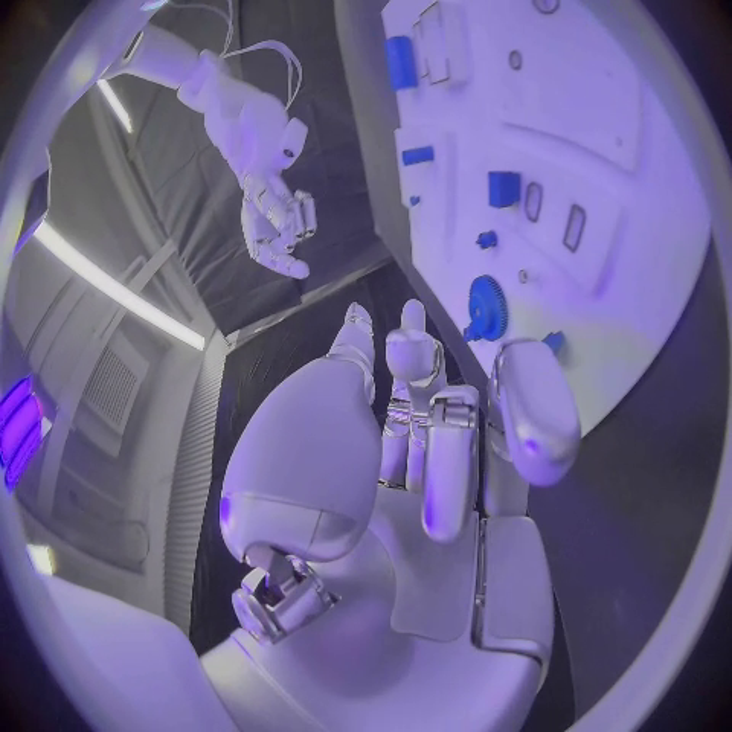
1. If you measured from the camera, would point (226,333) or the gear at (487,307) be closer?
the gear at (487,307)
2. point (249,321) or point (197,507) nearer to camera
point (197,507)
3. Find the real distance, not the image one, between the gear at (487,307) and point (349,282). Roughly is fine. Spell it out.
four feet
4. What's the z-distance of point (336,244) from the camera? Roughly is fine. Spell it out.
four feet
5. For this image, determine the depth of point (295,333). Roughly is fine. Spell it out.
four feet
